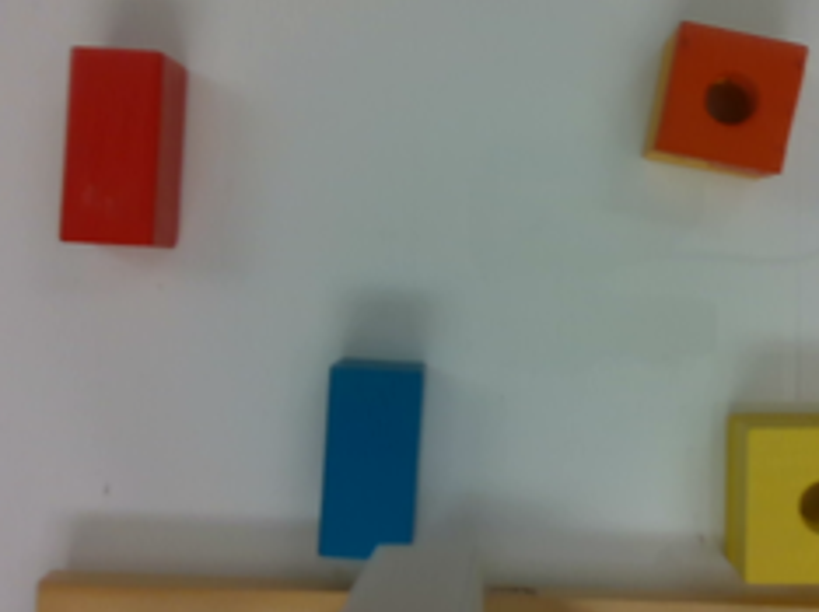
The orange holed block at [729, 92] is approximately 4 cm in width.
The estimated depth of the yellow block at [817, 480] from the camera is 34 cm.
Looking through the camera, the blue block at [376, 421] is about 33 cm away.
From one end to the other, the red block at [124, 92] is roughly 6 cm.
